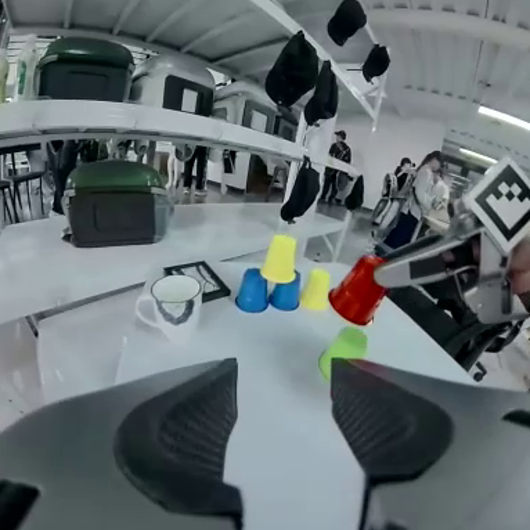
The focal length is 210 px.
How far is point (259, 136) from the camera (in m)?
0.609
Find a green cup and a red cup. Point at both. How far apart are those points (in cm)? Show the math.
Green cup: pixel (345, 350), depth ≈ 29.5 cm
Red cup: pixel (357, 291), depth ≈ 24.2 cm
Offset across the image ≈ 10.1 cm
Depth offset = 29.5 - 24.2 = 5.3 cm
Straight-line distance = √(offset across the image² + depth offset²) = √(10.1² + 5.3²) = 11.4 cm
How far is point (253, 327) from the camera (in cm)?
39.0
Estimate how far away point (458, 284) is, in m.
0.197
